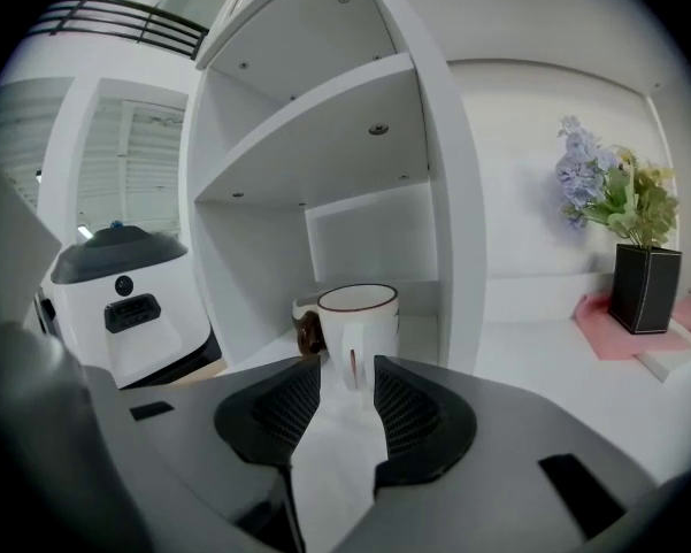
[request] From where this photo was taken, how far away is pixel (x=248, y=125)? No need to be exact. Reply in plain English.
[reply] Pixel (x=248, y=125) sits about 0.22 metres away.
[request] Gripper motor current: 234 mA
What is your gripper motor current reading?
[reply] It's 234 mA.
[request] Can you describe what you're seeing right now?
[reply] I see my open gripper in front of a white mug with a dark rim, with a brown and white cup behind it in a white shelf unit, a black and white appliance on the left and a potted flower arrangement on the right.
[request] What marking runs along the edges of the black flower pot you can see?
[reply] The pot has light-coloured stitching along its edges.
